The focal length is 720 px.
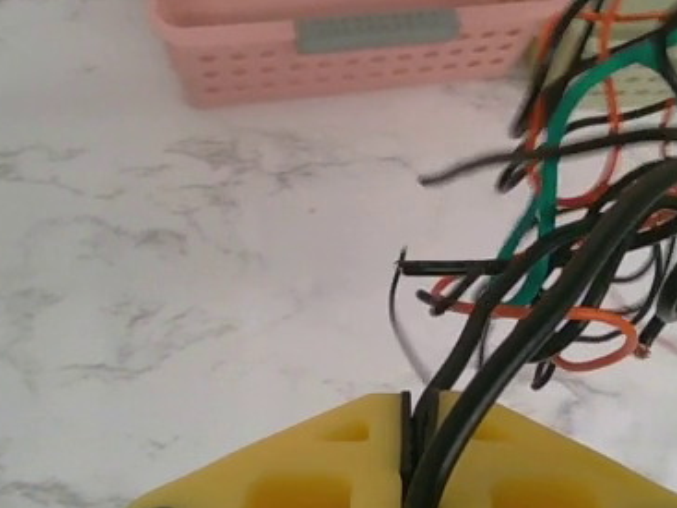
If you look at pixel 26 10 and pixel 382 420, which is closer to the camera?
pixel 382 420

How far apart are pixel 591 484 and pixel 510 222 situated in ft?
1.124

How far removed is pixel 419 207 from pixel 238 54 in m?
0.126

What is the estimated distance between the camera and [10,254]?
0.372 metres

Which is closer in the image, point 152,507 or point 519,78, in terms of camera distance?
point 152,507

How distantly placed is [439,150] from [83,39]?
21.1 cm

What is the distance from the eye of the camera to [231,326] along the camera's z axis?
1.213 ft

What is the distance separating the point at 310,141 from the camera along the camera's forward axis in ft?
1.335

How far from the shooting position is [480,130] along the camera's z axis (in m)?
0.418

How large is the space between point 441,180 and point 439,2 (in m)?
0.122

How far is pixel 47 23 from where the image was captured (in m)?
0.416

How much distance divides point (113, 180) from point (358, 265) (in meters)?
0.136

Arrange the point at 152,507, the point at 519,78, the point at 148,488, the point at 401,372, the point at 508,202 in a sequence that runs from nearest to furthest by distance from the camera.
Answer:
the point at 152,507
the point at 148,488
the point at 401,372
the point at 508,202
the point at 519,78

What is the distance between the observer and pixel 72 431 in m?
0.348

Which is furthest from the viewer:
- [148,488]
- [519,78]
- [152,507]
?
[519,78]

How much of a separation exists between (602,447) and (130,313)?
0.248m

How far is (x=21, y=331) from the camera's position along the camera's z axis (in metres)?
0.361

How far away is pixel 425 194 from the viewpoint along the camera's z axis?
402 mm

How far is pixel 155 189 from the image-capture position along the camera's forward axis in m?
0.389

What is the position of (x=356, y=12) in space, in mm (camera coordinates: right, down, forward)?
(12, -148, 433)

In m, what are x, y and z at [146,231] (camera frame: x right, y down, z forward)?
(-0.098, -0.012, 0.382)

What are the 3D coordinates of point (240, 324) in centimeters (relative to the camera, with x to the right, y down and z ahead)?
(-4.8, 3.5, 37.0)

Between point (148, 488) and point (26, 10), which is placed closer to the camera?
point (148, 488)
